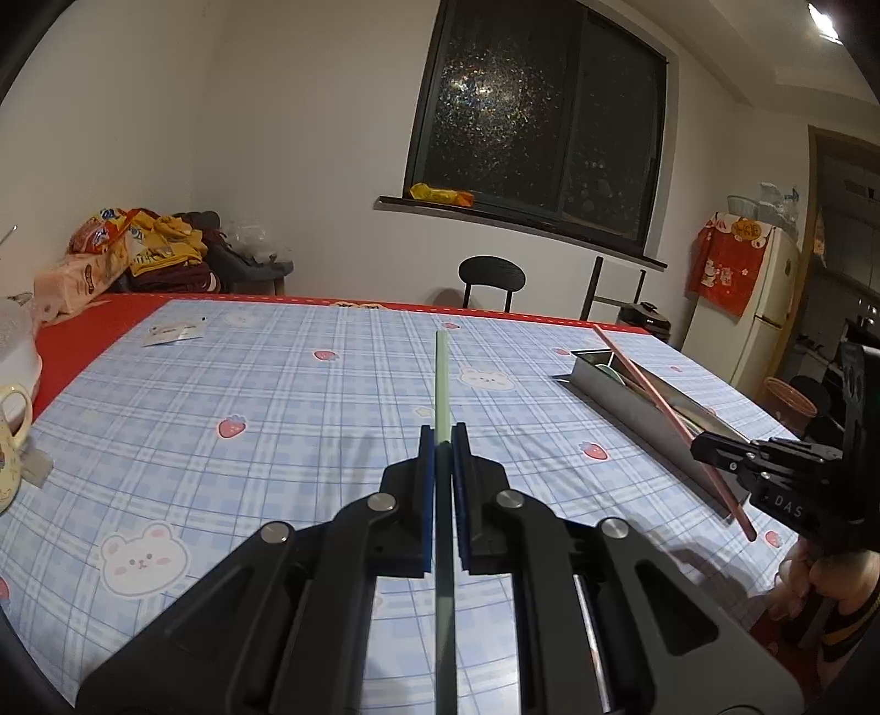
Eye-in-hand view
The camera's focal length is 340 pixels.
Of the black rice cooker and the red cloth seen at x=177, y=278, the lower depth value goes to the red cloth.
